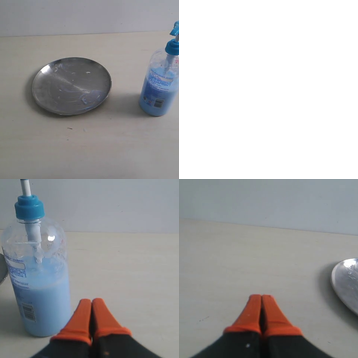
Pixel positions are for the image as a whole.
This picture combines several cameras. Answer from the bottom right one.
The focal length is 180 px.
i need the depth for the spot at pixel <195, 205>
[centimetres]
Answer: That's 61.8 cm.
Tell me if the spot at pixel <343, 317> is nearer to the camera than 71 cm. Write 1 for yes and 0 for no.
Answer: 1
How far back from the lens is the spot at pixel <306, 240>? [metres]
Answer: Close to 0.600 m.
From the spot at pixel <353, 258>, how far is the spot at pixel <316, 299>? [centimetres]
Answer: My estimate is 18.9 cm.
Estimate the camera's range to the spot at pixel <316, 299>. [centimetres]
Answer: Maybe 38.4 cm.
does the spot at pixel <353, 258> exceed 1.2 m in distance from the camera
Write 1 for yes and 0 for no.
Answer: 0
